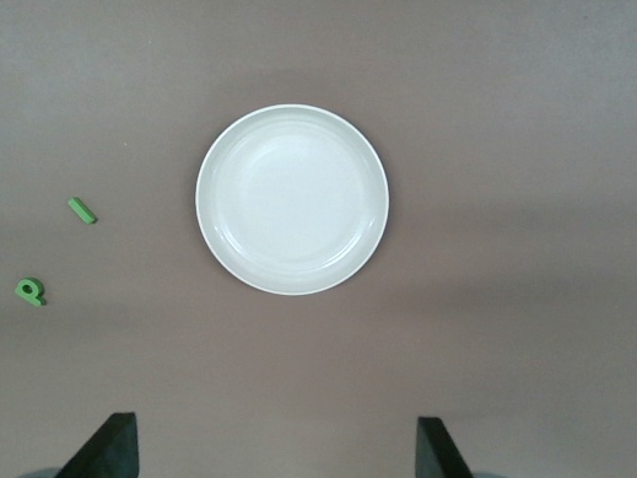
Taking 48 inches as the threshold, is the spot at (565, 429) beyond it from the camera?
No
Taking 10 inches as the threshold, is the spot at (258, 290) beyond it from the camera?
Yes
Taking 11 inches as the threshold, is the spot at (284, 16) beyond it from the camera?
Yes
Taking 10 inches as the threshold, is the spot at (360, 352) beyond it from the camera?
Yes
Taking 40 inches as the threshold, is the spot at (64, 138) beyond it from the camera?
No
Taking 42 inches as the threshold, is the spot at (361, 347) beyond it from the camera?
No
